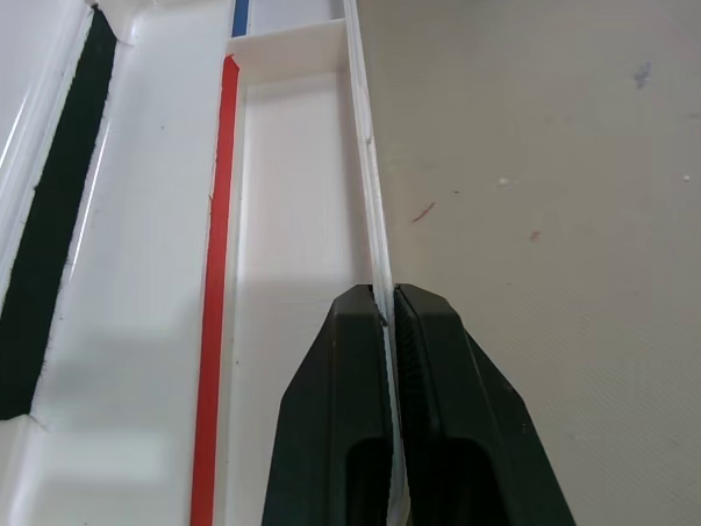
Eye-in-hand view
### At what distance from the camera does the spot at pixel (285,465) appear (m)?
About 0.058 metres

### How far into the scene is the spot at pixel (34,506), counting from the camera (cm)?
About 10.1 centimetres

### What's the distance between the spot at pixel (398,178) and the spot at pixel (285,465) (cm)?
About 8.8 centimetres

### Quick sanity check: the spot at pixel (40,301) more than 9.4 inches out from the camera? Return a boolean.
False

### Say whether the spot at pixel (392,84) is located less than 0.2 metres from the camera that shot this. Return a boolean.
True

